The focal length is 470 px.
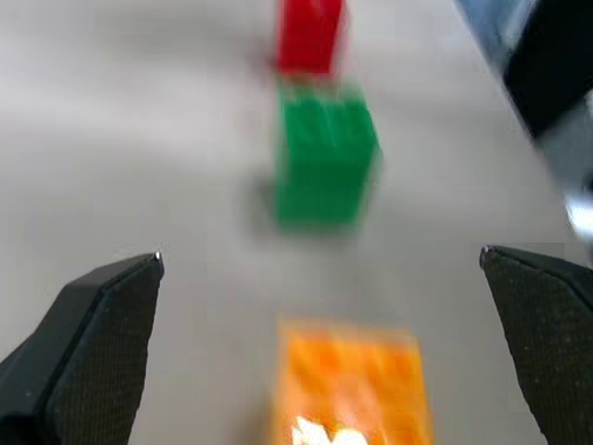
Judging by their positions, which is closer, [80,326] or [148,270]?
[80,326]

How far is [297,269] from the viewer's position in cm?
16.2

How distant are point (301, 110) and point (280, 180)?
25 millimetres

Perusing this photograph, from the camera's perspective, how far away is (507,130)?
0.236 metres

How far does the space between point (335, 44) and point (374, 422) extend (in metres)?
0.180

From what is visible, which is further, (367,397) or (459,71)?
(459,71)

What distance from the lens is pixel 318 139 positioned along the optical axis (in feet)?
0.504

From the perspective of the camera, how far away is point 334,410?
0.325 ft

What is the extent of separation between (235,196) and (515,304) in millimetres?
117

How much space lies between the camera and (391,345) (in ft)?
0.364

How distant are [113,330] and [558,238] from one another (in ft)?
0.582

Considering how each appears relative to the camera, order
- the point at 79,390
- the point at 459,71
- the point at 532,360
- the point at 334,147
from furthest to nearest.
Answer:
the point at 459,71 → the point at 334,147 → the point at 532,360 → the point at 79,390

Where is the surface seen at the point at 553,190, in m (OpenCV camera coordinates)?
(0.115, -0.014, 0.210)

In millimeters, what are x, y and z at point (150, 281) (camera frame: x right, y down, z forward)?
(-30, 12, 93)

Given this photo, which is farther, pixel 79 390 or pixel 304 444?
pixel 304 444

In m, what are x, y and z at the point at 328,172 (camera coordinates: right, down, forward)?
(0.011, -0.017, 0.156)

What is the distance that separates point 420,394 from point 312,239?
80 millimetres

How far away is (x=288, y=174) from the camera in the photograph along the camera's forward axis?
0.156m

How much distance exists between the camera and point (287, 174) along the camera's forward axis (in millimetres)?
156

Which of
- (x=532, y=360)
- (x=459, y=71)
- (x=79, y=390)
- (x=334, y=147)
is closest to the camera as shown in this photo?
(x=79, y=390)

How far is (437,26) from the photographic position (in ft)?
1.010

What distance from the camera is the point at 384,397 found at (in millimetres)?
102

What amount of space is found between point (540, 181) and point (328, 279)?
0.387ft
